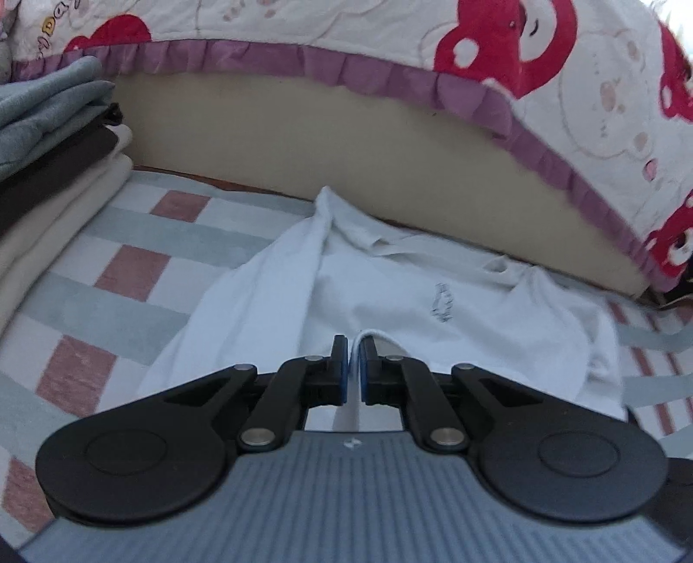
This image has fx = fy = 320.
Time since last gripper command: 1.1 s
Operator: How far is the white soft-knit cotton T-shirt located at column 390, row 295 from me, looking through this camera?
Robot: Roughly 0.366 m.
Operator: how far between the plain beige padded bolster located at column 303, row 143 and point column 112, row 474
Robot: Just about 0.411 m.
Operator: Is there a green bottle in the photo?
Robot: No
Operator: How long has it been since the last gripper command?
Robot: 1.1 s
Operator: Report the depth value at the plain beige padded bolster located at column 303, row 143.
Robot: Its depth is about 0.394 m.
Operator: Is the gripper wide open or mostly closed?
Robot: Mostly closed
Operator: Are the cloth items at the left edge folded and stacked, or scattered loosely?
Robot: Folded and stacked
